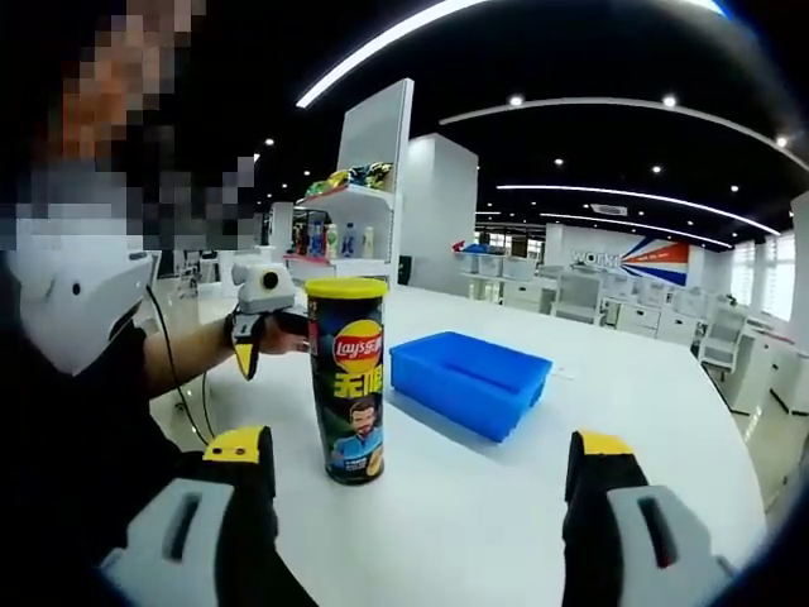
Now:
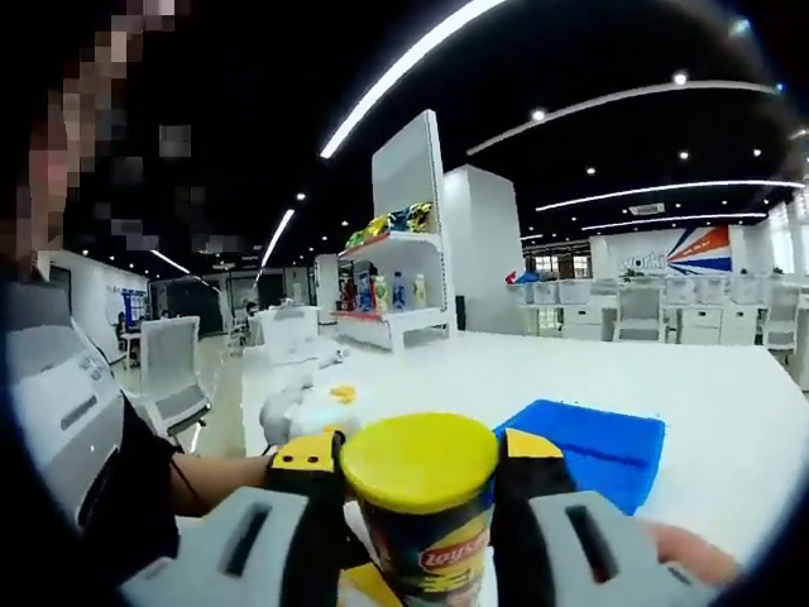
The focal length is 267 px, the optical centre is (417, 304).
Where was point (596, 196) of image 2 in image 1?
[559, 186]
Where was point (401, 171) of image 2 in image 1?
[370, 130]
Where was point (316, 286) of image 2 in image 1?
[269, 233]
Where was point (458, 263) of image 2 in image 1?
[410, 225]
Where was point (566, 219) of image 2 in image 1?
[526, 202]
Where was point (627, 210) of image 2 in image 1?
[589, 206]
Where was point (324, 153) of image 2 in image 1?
[300, 103]
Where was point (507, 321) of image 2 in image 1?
[449, 287]
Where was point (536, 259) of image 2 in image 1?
[491, 235]
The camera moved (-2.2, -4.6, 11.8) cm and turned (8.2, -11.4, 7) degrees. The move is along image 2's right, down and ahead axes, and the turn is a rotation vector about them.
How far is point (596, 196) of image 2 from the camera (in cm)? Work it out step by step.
Same point in image 1: (559, 186)
Lens distortion: too large to triangulate
Depth by eye: about 392.8 cm
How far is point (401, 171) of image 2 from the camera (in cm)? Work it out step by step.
Same point in image 1: (370, 130)
Lens distortion: too large to triangulate
Depth by eye: about 154.8 cm
